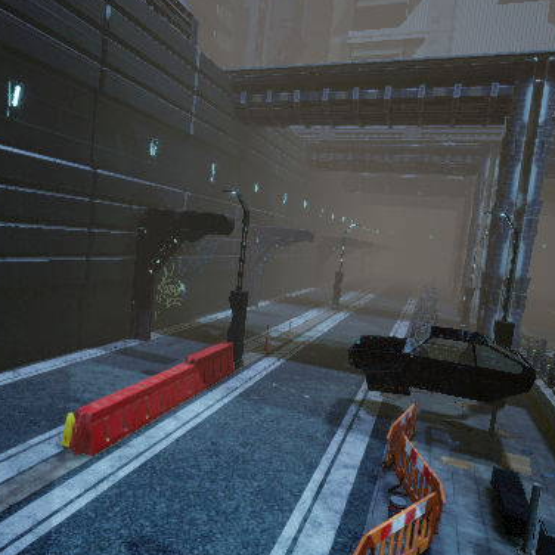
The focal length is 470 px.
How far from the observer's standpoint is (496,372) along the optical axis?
36.4 feet

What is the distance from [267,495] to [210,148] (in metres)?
17.5

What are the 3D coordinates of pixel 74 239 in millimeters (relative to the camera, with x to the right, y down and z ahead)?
(-6280, -1163, 13768)

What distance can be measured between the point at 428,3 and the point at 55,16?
57456 mm

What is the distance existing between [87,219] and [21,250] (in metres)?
2.76

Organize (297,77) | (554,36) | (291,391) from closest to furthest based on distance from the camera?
(291,391), (297,77), (554,36)

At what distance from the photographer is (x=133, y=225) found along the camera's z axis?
16.6 meters

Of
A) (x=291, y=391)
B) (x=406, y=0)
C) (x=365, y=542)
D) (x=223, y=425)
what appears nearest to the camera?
(x=365, y=542)

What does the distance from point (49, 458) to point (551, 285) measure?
92886 mm

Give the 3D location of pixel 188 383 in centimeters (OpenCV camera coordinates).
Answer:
(-234, 267, 1180)

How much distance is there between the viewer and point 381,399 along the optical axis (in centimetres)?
1410

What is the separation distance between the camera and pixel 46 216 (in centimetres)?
1256

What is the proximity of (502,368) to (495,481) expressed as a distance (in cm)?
303

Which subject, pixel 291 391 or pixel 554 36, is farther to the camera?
pixel 554 36

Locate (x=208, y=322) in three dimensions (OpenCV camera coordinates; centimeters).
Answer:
(-342, 214, 2231)

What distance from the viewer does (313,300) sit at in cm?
3565

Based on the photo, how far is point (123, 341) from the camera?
658 inches

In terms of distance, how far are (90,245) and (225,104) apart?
37.5ft

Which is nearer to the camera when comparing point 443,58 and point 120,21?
point 120,21

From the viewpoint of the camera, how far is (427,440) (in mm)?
11467

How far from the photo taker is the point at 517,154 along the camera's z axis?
781 inches

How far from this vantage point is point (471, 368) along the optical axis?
36.8 ft
